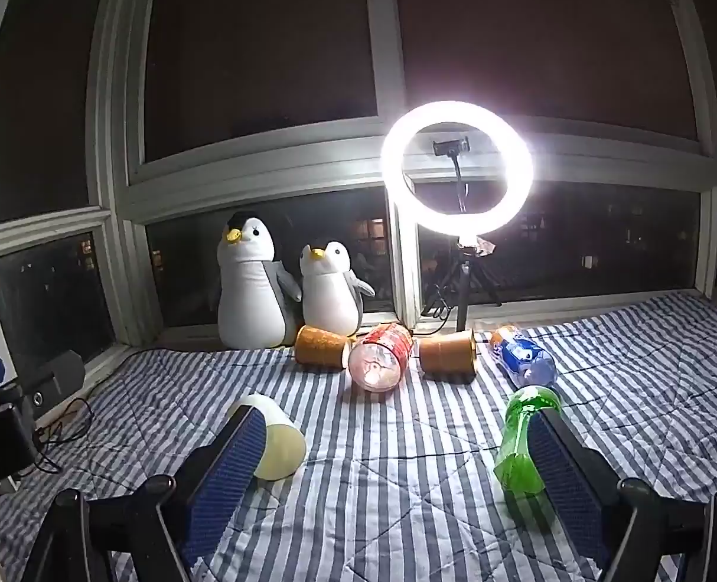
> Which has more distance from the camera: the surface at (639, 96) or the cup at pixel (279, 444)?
surface at (639, 96)
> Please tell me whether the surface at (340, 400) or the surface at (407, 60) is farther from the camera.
surface at (407, 60)
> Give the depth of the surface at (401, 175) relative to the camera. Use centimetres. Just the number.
64.1
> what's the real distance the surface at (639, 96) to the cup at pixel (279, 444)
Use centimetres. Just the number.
107.0
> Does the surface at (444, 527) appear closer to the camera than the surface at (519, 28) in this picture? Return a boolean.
true
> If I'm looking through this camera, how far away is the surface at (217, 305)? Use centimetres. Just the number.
78.8
